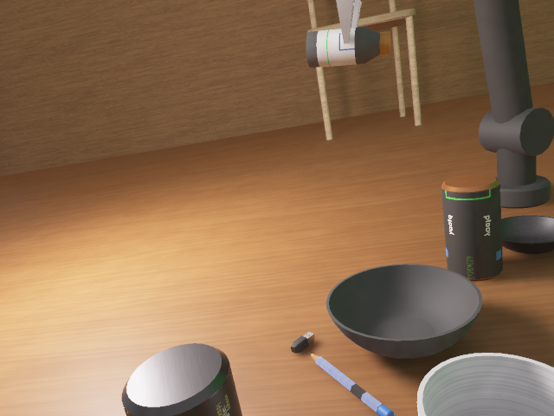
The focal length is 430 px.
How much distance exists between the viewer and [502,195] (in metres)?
0.743

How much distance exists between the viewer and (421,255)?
24.88 inches

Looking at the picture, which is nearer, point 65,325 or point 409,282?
point 409,282

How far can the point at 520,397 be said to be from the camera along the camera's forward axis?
27.0cm

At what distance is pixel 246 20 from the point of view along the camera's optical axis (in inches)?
98.99

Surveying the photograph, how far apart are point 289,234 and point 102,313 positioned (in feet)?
1.156

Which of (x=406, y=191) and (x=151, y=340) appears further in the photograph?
(x=406, y=191)

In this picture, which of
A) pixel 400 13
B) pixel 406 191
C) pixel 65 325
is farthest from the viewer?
pixel 400 13

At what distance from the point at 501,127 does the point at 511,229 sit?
0.634 ft

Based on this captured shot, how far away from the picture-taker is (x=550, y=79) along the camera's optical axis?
2.436 meters

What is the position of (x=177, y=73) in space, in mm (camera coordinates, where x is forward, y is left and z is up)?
(2647, 612, 832)

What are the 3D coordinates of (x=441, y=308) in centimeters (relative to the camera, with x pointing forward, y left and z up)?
(47.0, -18.0, -11.0)

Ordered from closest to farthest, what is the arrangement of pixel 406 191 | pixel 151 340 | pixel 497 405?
pixel 497 405
pixel 151 340
pixel 406 191

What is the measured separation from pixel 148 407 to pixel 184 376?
0.027 m

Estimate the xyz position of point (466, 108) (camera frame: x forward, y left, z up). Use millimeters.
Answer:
(2045, -903, 473)

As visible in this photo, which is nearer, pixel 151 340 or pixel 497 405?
pixel 497 405

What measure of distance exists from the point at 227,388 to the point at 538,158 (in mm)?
1023

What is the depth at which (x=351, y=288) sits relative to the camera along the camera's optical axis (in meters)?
0.500

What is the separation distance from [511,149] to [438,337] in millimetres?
486

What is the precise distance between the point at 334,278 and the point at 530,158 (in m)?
0.411

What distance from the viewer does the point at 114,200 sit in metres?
1.436

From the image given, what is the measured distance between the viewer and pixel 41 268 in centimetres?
89.1

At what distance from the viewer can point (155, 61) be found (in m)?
2.639
